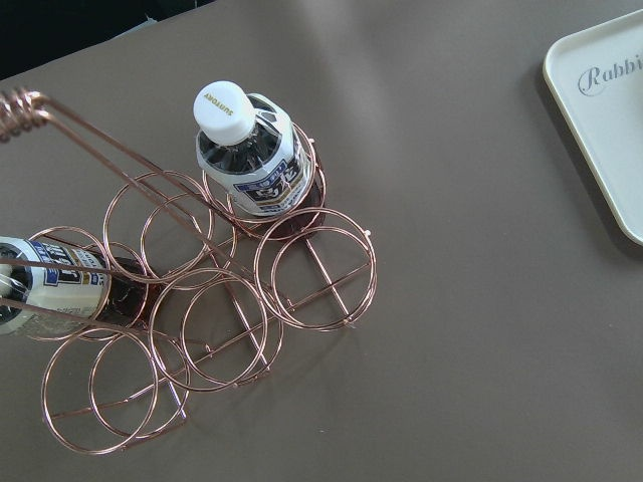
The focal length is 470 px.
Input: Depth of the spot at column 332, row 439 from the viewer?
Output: Looks like 41.1cm.
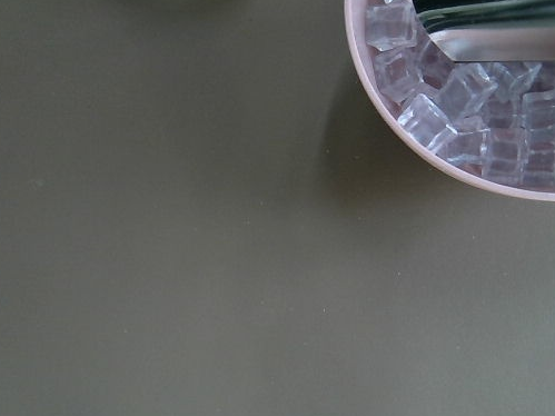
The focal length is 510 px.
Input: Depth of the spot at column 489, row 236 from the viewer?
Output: Looks like 32.1cm.
